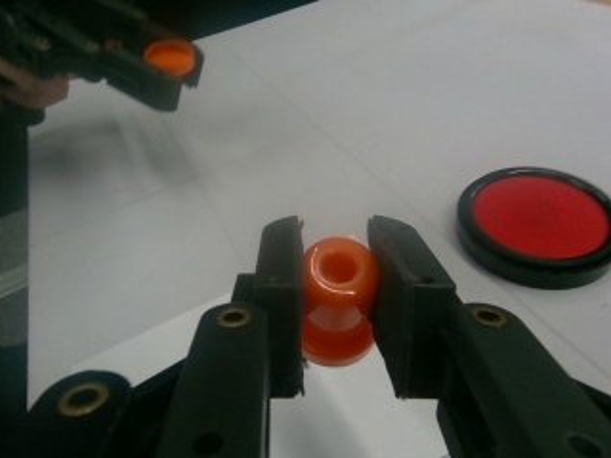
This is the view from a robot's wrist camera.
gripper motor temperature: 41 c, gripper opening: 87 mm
Point (573,289) and point (543,119): which one is nearer to the camera? point (573,289)
Estimate depth: point (463,277). [cm] Roughly is fine. Just the number. 19
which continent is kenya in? kenya is in africa.
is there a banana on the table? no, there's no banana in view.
The point at (337,296): more than 10 centimeters from the lens or not? Write 1 for yes and 0 for no. 0
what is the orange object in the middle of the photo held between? two black gripper jaws
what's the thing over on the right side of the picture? it's a round, flat red disc with a black rim.
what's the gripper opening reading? 87 mm
